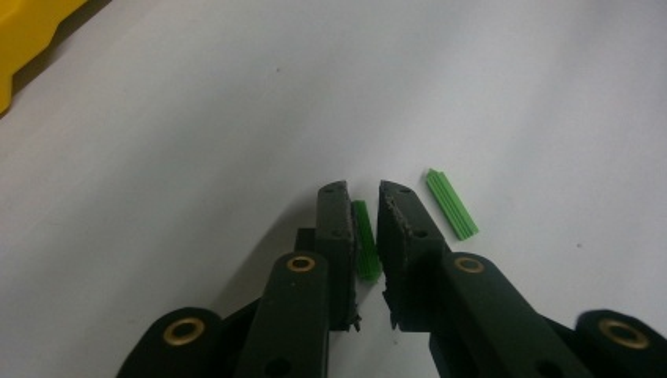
<question>Please identify which of the green ribbed wall plug at (365, 243) and pixel (552, 65) is nearest the camera. Tell me briefly.</question>
<answer>Going with the green ribbed wall plug at (365, 243).</answer>
<question>Please identify which of pixel (450, 309) and pixel (276, 41) is nearest the camera. Tell me briefly.</question>
<answer>Going with pixel (450, 309).</answer>
<question>Please identify which of pixel (538, 240) and pixel (340, 306) is nearest the camera. Tell me briefly.</question>
<answer>Going with pixel (340, 306).</answer>
<question>Camera-to-pixel (46, 120) range in cm? Tell me briefly.</question>
<answer>About 12.1 cm.</answer>
<question>Less than 20 cm between the lens and pixel (192, 259)? Reply YES or NO.</question>
<answer>YES</answer>
<question>Determine the distance from the green ribbed wall plug at (365, 243) to pixel (538, 240). Give it in cm. Tell me briefly.</question>
<answer>That's roughly 7.0 cm.</answer>
<question>What is the true 3D distance from pixel (276, 41) to pixel (192, 259) in cm? Tell me briefly.</question>
<answer>approx 9.2 cm</answer>
